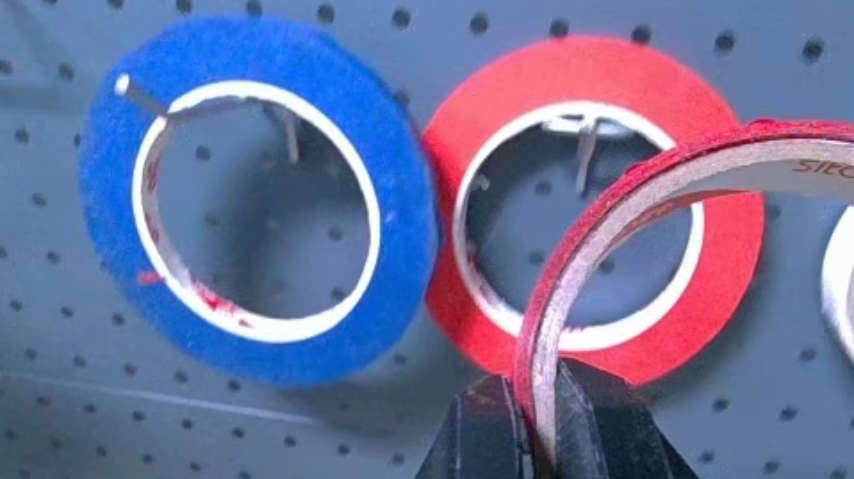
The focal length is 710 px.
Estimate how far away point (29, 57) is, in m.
0.249
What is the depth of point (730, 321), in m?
0.240
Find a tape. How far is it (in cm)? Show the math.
Pixel: (209, 61)
Edges: (152, 41), (372, 359)
Apparent span = sqrt((372 - 152)^2 + (359 - 41)^2) = 387 px
Actual span ≈ 11.2 cm
Distance from the camera = focal length * actual span / apparent span = 710 * 11.2 / 387 = 20.5 cm
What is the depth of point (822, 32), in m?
0.204
